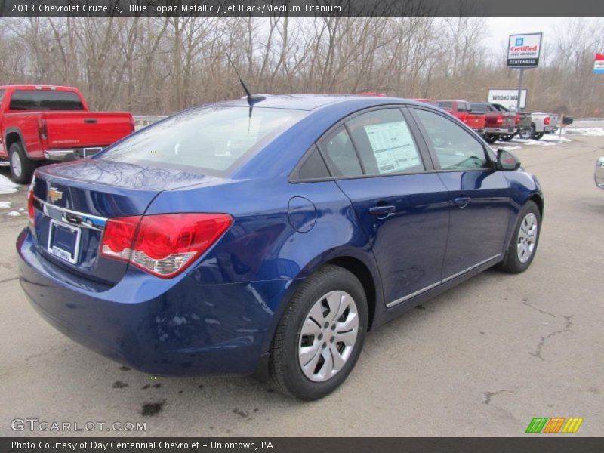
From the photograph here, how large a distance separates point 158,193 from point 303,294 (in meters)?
0.88

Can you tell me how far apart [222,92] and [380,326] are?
24083 mm

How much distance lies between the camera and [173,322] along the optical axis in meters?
2.15

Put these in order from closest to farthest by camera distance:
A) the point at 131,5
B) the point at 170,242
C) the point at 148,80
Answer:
the point at 170,242 < the point at 131,5 < the point at 148,80

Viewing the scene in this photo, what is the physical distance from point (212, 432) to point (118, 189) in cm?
129

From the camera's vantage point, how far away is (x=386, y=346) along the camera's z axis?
3.38 m

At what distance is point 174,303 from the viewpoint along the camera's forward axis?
2133 millimetres

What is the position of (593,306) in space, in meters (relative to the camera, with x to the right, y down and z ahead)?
(2.48, 0.69, 4.14)

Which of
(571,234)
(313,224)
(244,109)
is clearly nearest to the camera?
(313,224)

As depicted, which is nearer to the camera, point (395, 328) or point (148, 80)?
point (395, 328)

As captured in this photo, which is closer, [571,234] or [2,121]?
[571,234]

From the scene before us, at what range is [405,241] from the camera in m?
3.16

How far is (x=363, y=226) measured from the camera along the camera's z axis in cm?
282

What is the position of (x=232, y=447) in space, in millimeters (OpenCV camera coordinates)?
(-336, 1075, 2365)

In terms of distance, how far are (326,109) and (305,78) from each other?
24.9m

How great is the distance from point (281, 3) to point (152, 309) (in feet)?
85.8

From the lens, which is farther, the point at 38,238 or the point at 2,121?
the point at 2,121

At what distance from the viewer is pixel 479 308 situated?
13.2 ft

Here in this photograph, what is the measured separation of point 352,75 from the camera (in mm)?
28203

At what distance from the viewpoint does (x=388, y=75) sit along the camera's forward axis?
105ft

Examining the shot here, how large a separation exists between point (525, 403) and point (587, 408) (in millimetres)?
328

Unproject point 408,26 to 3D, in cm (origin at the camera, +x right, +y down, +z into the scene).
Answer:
(740, -1389, 3366)

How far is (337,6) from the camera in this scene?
1015 inches
